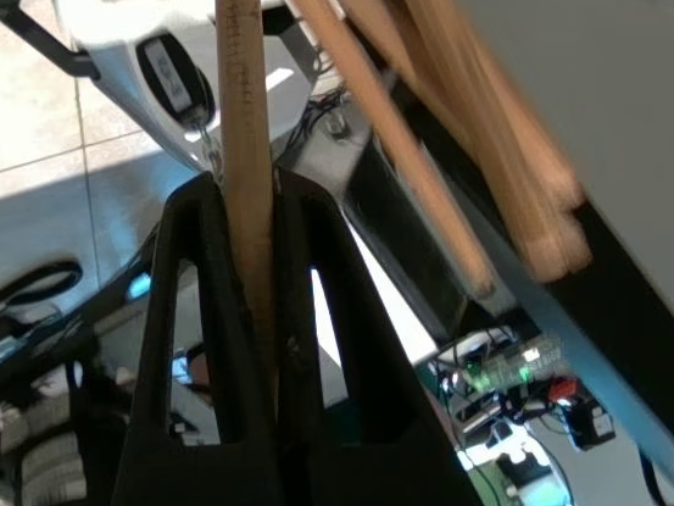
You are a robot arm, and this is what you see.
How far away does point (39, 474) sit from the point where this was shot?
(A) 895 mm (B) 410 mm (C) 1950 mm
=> (B)
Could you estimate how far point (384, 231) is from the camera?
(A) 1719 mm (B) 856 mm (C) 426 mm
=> (C)
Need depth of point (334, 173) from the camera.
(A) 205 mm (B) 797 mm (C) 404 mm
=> (C)
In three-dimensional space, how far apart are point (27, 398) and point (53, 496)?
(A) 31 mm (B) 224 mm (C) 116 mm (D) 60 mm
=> (D)
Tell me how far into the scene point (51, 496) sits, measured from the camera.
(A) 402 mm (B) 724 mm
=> (A)
